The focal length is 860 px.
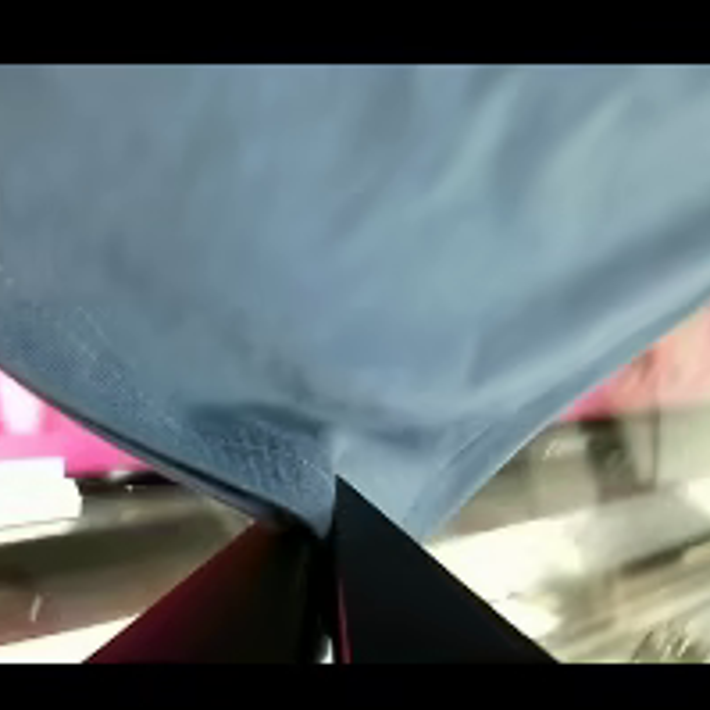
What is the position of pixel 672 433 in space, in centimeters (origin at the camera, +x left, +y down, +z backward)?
(-14.3, 3.6, -39.3)

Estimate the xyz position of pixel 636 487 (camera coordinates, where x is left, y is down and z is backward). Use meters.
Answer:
(-0.127, 0.059, -0.389)

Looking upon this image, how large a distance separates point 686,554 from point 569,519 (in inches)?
5.27

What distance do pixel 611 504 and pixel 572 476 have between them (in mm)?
39

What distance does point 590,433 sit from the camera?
1.149ft

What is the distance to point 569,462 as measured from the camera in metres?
0.347

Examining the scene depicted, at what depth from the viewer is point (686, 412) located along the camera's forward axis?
394mm

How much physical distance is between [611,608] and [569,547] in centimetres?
8.5

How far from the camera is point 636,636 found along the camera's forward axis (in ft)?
1.540

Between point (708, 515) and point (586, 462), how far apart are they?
0.135 m

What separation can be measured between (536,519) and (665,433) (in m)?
0.086

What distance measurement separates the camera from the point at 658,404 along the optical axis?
37.6 centimetres

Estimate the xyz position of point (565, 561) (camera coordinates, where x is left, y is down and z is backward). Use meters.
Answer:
(-0.092, 0.091, -0.376)

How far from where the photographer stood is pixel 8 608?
19.9cm

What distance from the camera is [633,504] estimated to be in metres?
0.392

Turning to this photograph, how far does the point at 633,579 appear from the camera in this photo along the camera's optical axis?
1.417ft

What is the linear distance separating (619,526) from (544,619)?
54mm

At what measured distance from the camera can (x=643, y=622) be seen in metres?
0.470
